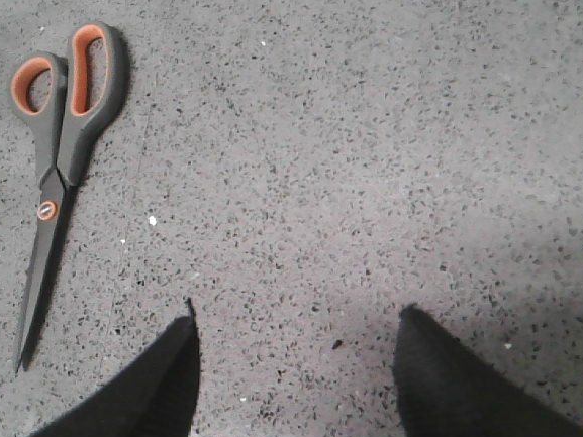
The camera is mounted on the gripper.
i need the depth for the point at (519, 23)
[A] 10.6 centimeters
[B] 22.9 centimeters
B
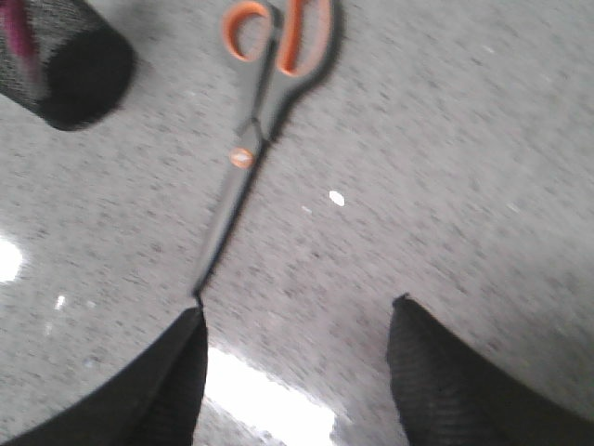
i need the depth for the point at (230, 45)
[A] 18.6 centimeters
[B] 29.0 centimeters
B
